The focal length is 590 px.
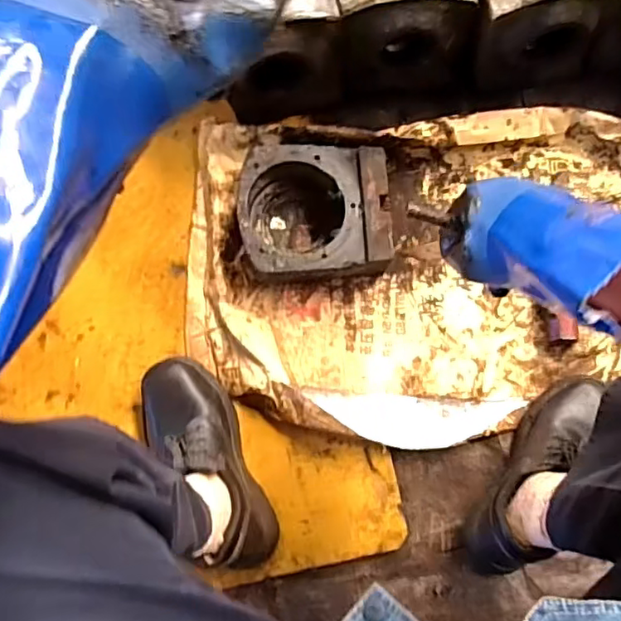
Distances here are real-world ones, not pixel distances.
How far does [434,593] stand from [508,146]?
59.0cm

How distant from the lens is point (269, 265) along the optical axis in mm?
718

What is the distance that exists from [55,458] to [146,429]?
0.418m

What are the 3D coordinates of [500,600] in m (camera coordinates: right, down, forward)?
(0.234, 0.359, 0.697)

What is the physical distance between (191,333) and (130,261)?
0.424 feet

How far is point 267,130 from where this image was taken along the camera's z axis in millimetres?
768

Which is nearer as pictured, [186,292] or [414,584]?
[414,584]

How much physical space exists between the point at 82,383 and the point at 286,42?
49.7cm

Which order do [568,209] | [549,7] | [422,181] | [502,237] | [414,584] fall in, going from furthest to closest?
1. [422,181]
2. [414,584]
3. [549,7]
4. [502,237]
5. [568,209]

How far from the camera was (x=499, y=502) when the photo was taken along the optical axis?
635 millimetres

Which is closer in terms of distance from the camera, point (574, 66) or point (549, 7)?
point (549, 7)

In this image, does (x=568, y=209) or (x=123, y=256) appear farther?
(x=123, y=256)

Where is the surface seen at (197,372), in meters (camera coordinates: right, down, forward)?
(-0.138, 0.078, 0.758)

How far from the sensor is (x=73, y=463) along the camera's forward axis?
35.6cm

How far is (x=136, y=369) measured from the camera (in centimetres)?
80.7

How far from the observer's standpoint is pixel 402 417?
2.421 ft

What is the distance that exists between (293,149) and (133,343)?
32.8cm

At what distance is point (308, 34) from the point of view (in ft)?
2.220

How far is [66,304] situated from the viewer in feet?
2.690

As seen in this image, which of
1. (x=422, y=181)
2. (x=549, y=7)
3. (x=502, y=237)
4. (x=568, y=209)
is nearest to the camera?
(x=568, y=209)

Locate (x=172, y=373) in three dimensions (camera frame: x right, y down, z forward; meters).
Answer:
(-0.166, 0.078, 0.746)

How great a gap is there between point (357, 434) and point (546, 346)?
270 millimetres

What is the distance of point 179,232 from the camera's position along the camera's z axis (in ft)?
2.694
